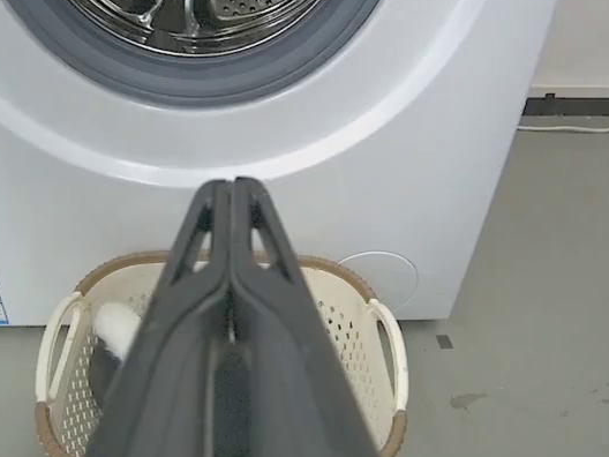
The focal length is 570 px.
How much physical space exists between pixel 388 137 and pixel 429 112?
0.143 feet

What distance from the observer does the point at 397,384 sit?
47.9 cm

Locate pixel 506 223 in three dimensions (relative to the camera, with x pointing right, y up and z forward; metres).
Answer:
(0.313, 0.010, 0.916)

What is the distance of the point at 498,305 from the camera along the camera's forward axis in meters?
0.79

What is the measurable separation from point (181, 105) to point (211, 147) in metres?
0.05

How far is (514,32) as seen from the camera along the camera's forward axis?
475mm

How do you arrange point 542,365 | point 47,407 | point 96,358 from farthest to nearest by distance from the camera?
point 542,365 → point 96,358 → point 47,407

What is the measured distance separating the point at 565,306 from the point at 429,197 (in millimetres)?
333

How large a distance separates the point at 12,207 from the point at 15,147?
2.84 inches

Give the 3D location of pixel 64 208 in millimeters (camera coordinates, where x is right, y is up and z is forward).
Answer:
(-239, 19, 538)

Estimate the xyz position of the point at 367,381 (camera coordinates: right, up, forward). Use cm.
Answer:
(5.5, -13.8, 53.7)

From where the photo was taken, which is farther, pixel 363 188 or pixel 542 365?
pixel 542 365

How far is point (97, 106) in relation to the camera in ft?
1.62

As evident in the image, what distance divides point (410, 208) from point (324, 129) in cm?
12.7

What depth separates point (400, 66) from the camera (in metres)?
0.50

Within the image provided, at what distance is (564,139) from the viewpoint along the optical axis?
1126 mm

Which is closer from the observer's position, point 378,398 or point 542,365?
point 378,398

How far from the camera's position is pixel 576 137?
1.13m

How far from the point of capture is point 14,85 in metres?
0.47

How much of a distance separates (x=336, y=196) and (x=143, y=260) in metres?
0.21

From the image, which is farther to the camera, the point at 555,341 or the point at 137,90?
the point at 555,341

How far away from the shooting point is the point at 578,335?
2.490 ft

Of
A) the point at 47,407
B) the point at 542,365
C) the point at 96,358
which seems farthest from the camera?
the point at 542,365
